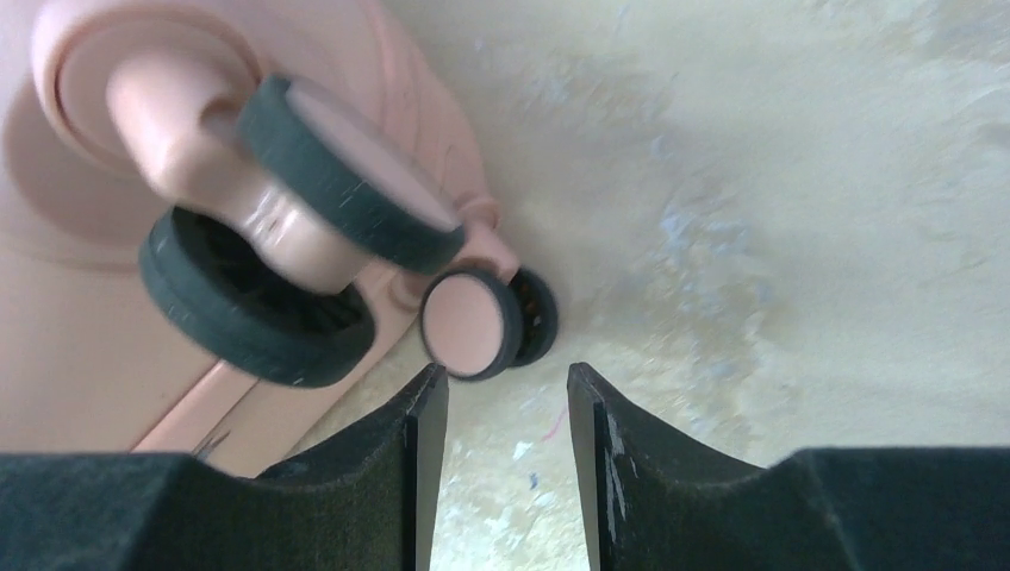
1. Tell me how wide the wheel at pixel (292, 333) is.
22 millimetres
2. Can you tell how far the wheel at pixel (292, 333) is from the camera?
108 millimetres
